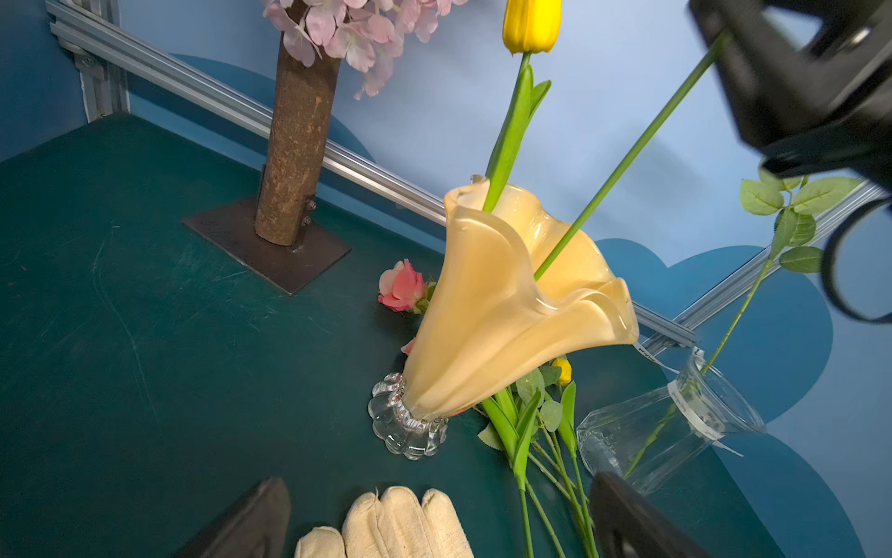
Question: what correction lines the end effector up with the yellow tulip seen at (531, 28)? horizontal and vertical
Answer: Right: 5.2 cm; up: 13.6 cm

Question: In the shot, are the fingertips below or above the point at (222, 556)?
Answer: Above

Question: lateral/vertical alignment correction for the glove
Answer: Left: 3.5 cm; down: 16.8 cm

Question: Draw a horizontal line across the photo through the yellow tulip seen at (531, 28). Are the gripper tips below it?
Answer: Yes

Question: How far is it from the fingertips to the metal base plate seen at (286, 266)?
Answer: 33.2 cm

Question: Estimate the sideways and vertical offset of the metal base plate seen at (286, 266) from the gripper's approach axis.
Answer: Left: 17.9 cm; down: 4.5 cm

